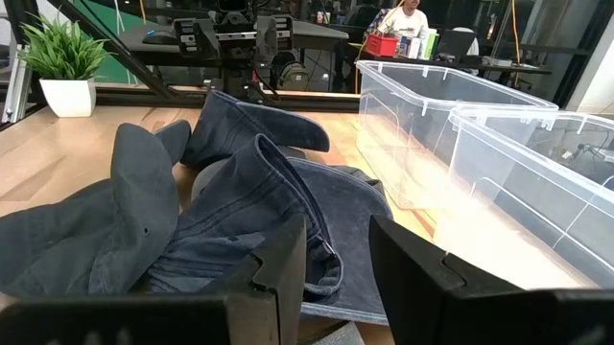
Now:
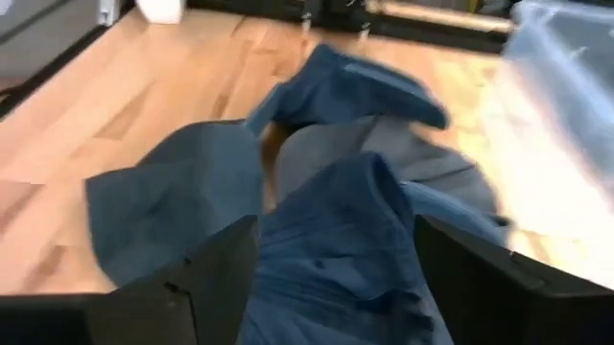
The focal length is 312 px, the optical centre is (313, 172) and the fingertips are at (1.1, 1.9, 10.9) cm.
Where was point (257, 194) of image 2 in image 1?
[172, 197]
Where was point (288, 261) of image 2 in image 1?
[205, 241]
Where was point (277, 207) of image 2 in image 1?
[190, 204]
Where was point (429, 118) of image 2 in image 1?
[316, 141]
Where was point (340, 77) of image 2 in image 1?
[235, 111]
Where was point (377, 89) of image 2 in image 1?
[268, 118]
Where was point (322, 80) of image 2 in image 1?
[220, 116]
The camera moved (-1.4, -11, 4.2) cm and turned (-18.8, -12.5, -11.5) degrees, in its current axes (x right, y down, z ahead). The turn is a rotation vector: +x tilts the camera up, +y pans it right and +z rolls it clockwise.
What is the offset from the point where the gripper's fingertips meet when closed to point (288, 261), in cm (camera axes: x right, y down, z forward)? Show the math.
Same point in image 1: (205, 241)
Lens distortion: small
Without the rotation = (205, 241) rotated by (18.8, 12.5, 11.5) degrees = (277, 122)
Shift in y = 122 - 261 = -139 px
Pixels from centre = 122 - 172 = -50 px
Depth = (focal length * move down - pixels from centre * move ahead) / shift = (312 * (-11) - (-50) * 4.2) / (-139) = (-3432 - (-210)) / (-139) = -3222 / (-139) = 23.2 cm
Right of the camera = (x - centre x) * depth / focal length = (288 - 313) * 23.2 / 312 = -1.9 cm
Down from the camera = (y - centre y) * depth / focal length = (261 - 172) * 23.2 / 312 = 6.6 cm
From the fingertips = (right, down, depth) - fingertips = (-1.9, 6.6, 23.2) - (1.1, 1.9, 10.9) = (-3.0, 4.7, 12.3) cm
Would the fingertips close on that exact spot? no
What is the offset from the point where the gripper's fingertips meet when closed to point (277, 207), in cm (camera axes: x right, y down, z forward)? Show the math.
Same point in image 1: (190, 204)
Lens distortion: small
Without the rotation = (190, 204) rotated by (18.8, 12.5, 11.5) degrees = (268, 84)
Shift in y = 84 - 207 = -123 px
Pixels from centre = 84 - 172 = -88 px
Depth = (focal length * move down - pixels from centre * move ahead) / shift = (312 * (-11) - (-88) * 4.2) / (-123) = (-3432 - (-369.6)) / (-123) = -3062.4 / (-123) = 24.9 cm
Right of the camera = (x - centre x) * depth / focal length = (277 - 313) * 24.9 / 312 = -2.9 cm
Down from the camera = (y - centre y) * depth / focal length = (207 - 172) * 24.9 / 312 = 2.8 cm
From the fingertips = (right, down, depth) - fingertips = (-2.9, 2.8, 24.9) - (1.1, 1.9, 10.9) = (-4.0, 0.9, 14.0) cm
Would the fingertips close on that exact spot? no
